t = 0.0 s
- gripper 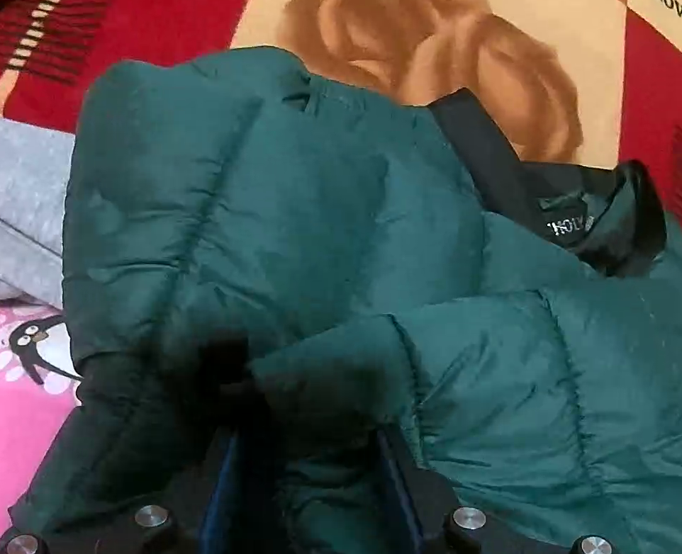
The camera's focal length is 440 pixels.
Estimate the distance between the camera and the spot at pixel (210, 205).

approx. 11.8 cm

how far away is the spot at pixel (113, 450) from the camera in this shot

approx. 8.7 cm

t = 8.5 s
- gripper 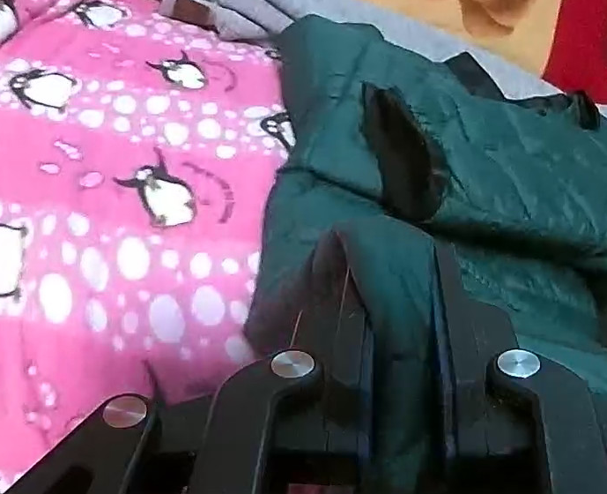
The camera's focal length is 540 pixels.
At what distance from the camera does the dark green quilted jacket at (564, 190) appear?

approx. 29.2 cm

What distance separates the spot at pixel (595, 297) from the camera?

approx. 30.8 cm

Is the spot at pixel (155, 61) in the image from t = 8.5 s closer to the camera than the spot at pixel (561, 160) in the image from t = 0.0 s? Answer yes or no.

no

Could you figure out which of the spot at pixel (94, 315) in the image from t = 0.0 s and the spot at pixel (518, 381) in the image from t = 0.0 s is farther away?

the spot at pixel (518, 381) in the image from t = 0.0 s

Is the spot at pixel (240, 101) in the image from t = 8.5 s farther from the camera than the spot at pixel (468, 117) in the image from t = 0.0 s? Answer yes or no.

yes

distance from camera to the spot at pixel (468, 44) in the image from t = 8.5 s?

approx. 54.6 cm

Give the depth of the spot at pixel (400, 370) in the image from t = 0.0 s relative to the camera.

approx. 11.9 cm

